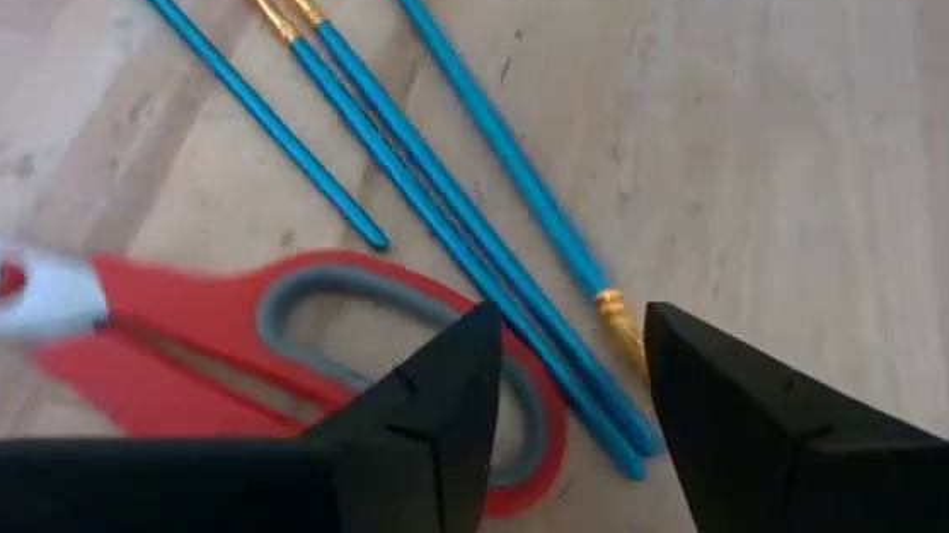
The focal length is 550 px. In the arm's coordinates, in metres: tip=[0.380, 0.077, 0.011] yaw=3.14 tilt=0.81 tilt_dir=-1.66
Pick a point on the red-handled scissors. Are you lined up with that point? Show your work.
Red-handled scissors: pixel (103, 300)
Spot straight below the gripper: (561, 337)
Error right in the picture ~ -0.089 m
Error up in the picture ~ 0.002 m
Picture right, in the arm's axes = (cos(yaw), sin(yaw)) = (cos(3.14), sin(3.14)) = (-1.000, 0.002)
Picture up, in the arm's axes = (-sin(yaw), cos(yaw)) = (-0.002, -1.000)
Move = error right * picture right + error up * picture up = -0.089 * (-1.000, 0.002) + 0.002 * (-0.002, -1.000) = (0.089, -0.002) m
New position = tip + move = (0.380, 0.077) + (0.089, -0.002) = (0.469, 0.075) m
Distance to move = sqrt(0.089**2 + (-0.002)**2) = 0.089 m
Lined up (within 0.02 m)? 0.089 >= 0.02, so no
